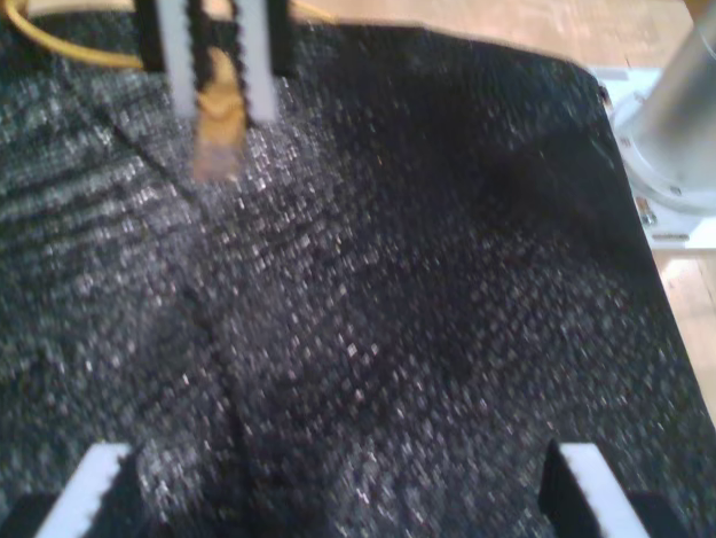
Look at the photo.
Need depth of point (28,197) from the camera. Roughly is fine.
15 in

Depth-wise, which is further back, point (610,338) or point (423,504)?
Point (610,338)

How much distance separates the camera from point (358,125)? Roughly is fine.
17 in

